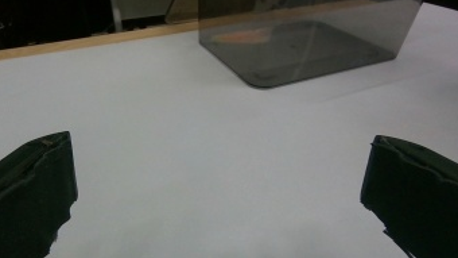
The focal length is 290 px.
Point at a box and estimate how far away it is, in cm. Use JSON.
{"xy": [295, 26], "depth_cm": 27.9}
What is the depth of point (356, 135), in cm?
25.3
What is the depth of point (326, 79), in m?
0.333
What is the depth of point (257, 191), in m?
0.206
